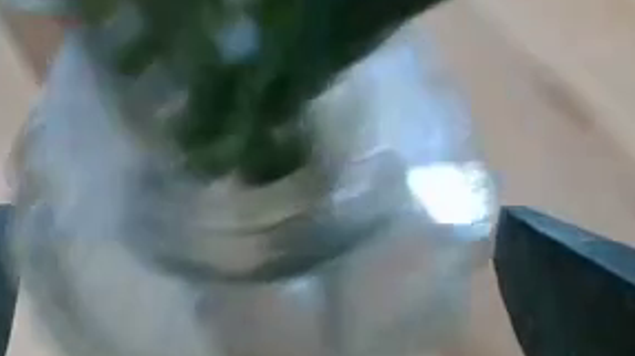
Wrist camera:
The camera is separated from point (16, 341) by 18.1 cm.
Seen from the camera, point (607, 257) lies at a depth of 9.4 cm.
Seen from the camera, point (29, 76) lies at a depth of 21.2 cm.
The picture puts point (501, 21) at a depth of 23.4 cm.
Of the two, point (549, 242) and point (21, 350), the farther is point (21, 350).
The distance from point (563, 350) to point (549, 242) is 1.3 cm.
